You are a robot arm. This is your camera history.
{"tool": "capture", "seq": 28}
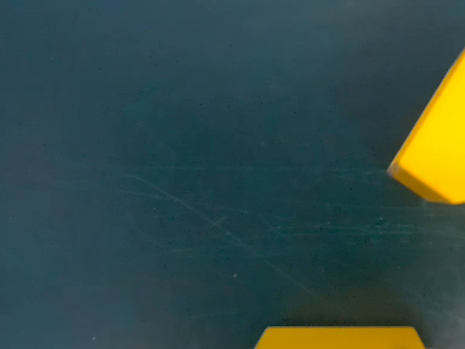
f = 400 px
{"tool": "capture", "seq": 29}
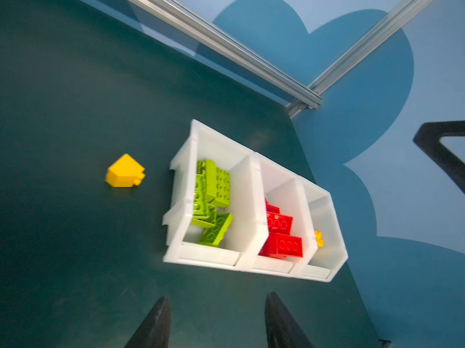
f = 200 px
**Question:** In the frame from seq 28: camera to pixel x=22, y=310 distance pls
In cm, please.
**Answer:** 13

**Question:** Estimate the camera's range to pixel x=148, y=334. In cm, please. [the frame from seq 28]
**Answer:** 12

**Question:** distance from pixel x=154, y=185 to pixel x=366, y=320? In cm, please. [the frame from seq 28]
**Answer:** 7

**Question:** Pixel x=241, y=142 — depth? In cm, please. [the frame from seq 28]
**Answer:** 11

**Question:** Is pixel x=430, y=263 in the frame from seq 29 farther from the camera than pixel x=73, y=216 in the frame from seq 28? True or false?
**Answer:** True.

